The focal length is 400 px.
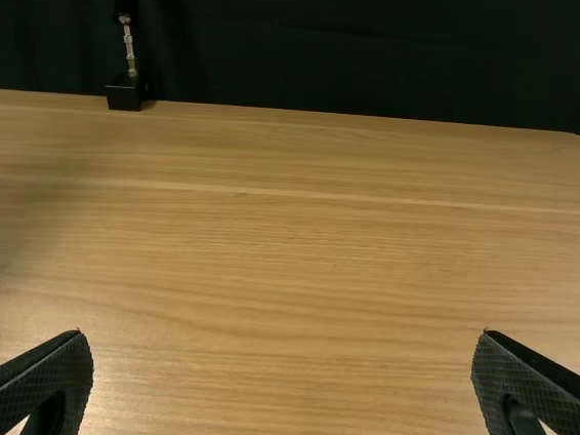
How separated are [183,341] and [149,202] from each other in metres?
0.169

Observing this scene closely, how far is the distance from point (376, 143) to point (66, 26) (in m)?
0.530

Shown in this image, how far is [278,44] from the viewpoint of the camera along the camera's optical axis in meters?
0.644

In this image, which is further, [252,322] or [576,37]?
[576,37]

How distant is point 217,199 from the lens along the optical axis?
0.400 m

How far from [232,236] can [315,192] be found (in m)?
0.113

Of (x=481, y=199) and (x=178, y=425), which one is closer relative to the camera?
(x=178, y=425)

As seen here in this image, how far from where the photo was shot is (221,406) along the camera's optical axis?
0.232m

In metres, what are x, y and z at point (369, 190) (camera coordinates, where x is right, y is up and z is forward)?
(0.086, 0.030, 0.437)

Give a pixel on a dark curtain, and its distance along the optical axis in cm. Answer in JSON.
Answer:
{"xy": [370, 43], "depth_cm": 63.5}

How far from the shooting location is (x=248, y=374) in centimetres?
24.9

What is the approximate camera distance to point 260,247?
34.7 cm

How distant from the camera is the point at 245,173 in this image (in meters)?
0.444

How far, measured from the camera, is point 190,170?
0.438 meters

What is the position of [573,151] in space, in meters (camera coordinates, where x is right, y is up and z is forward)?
(0.403, 0.094, 0.567)

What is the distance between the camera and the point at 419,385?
0.254 metres

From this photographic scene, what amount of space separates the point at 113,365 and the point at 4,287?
11.6 cm

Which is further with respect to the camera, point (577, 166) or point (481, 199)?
point (577, 166)
